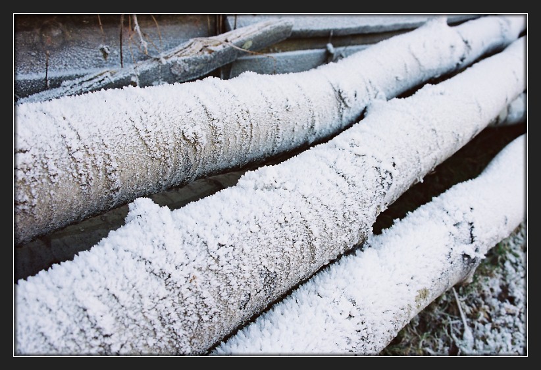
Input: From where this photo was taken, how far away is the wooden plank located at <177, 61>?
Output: about 958 millimeters
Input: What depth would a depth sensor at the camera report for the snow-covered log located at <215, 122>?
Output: about 804 millimeters
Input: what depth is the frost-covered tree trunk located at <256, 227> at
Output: about 710 millimeters
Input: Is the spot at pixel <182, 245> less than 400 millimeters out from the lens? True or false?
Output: false
